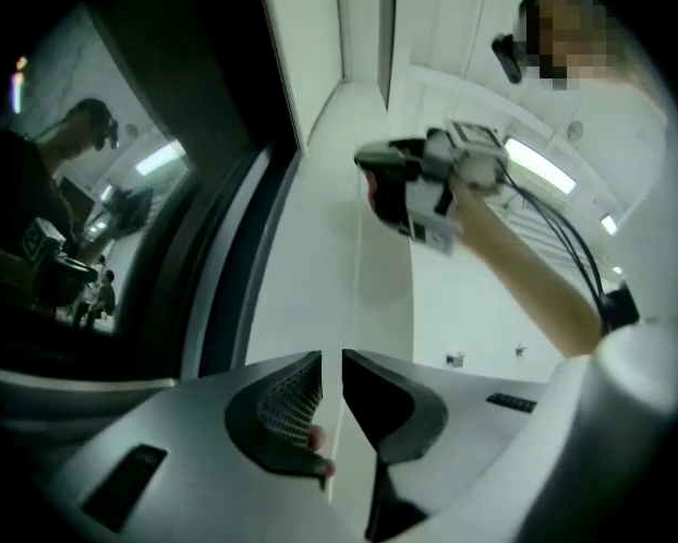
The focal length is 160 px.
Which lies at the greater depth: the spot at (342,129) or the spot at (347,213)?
It would be the spot at (342,129).
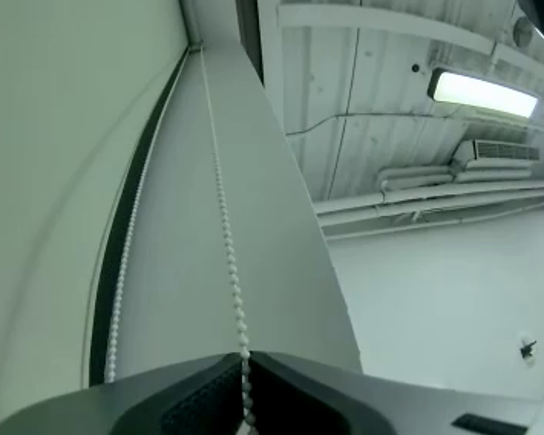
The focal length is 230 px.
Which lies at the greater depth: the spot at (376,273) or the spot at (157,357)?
It would be the spot at (376,273).
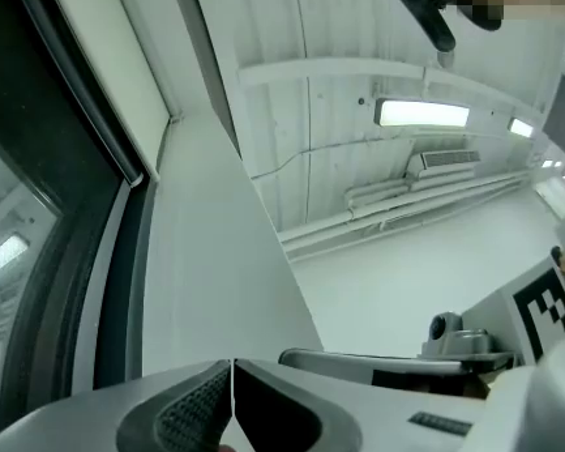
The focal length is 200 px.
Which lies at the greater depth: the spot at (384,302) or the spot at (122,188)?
It would be the spot at (384,302).
